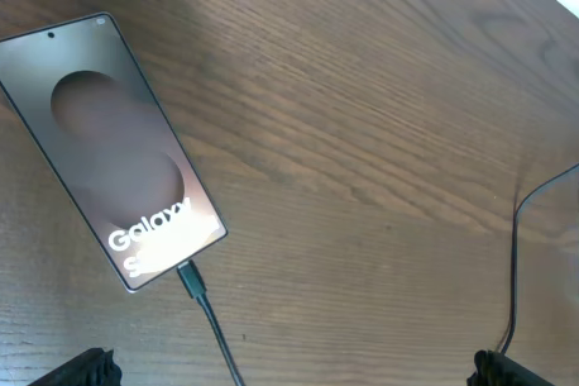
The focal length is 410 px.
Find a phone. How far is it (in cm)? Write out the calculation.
Pixel: (65, 67)
Edges: (43, 29), (183, 261)
Size in pixels = sqrt((183 - 43)^2 + (261 - 29)^2) = 271 px
Real size ≈ 16.1 cm
Distance from the camera = focal length * real size / size in pixels = 410 * 16.1 / 271 = 24.4 cm
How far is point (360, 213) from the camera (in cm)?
37.1
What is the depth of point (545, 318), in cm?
52.3
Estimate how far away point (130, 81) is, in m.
0.263
